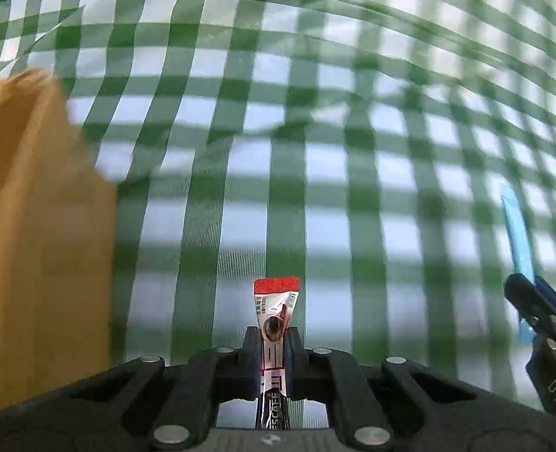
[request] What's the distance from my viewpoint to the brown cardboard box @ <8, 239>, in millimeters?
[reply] 97 mm.
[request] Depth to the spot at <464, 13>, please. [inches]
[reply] 11.1 in.
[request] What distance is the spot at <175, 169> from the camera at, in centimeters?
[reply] 25.0 cm.
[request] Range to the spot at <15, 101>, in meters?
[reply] 0.125 m.
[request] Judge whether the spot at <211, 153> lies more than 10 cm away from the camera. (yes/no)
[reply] Yes.
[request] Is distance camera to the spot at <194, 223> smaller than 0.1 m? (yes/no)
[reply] No.
